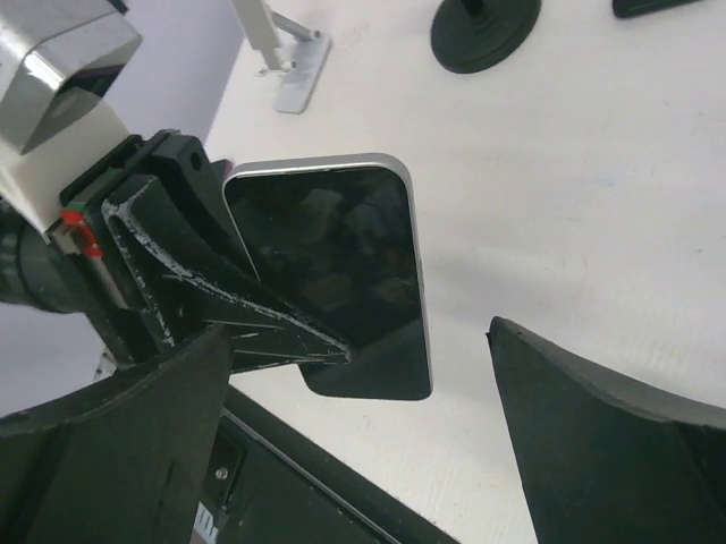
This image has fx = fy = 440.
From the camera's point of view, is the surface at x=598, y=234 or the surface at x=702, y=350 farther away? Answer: The surface at x=598, y=234 sits farther back.
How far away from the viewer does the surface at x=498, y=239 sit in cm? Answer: About 38.1 cm from the camera.
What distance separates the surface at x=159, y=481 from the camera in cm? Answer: I'd say 9.7 cm.
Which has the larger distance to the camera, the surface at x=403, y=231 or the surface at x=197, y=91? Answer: The farther one is the surface at x=197, y=91.
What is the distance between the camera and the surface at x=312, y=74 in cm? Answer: It's roughly 58.0 cm from the lens.
